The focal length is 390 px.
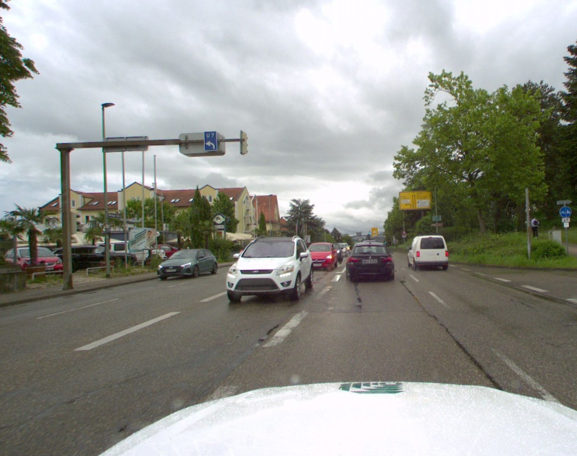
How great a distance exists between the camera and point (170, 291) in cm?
1403

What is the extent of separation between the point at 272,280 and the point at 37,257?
560 inches

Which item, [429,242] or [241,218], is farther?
[241,218]

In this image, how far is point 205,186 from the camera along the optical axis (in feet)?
270

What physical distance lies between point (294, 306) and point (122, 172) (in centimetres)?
1885

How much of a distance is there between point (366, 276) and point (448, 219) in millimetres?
24595

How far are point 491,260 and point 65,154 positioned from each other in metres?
20.8

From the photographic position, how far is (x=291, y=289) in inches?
393

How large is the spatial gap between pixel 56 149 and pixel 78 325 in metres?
10.7

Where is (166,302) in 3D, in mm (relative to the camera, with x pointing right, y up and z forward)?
(-3058, -1955, 11041)

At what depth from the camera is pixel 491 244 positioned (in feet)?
73.5

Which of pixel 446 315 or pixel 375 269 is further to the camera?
pixel 375 269

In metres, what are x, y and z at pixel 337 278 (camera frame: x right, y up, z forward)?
(2.02, -1.99, 15.19)

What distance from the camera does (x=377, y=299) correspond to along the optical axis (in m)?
9.45

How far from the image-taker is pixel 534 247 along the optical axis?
1849cm

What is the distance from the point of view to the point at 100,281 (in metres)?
20.4

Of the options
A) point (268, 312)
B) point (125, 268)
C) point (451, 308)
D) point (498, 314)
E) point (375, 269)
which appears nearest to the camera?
point (498, 314)

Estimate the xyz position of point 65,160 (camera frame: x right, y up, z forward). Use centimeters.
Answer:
(-828, 251, 1697)

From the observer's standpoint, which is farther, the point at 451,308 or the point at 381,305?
the point at 381,305

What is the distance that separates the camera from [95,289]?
17399mm

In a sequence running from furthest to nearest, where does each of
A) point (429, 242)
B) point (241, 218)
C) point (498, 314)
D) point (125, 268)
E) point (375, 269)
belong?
point (241, 218), point (125, 268), point (429, 242), point (375, 269), point (498, 314)

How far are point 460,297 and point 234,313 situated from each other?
550 cm

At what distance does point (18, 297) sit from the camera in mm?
14981
